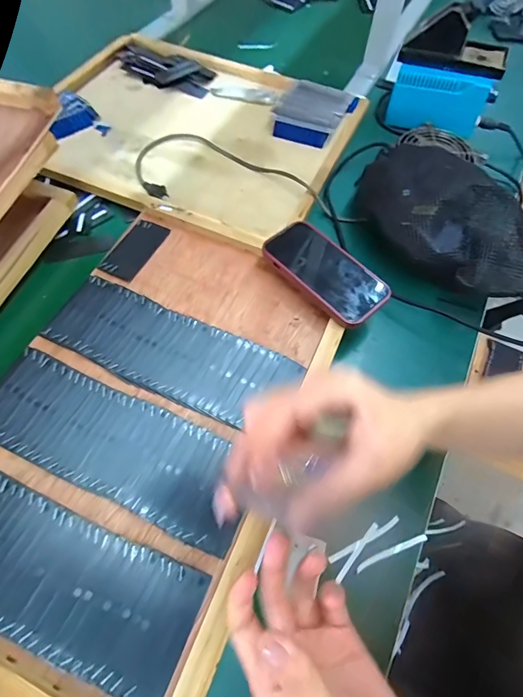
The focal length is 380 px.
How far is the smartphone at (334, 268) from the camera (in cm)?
44.0
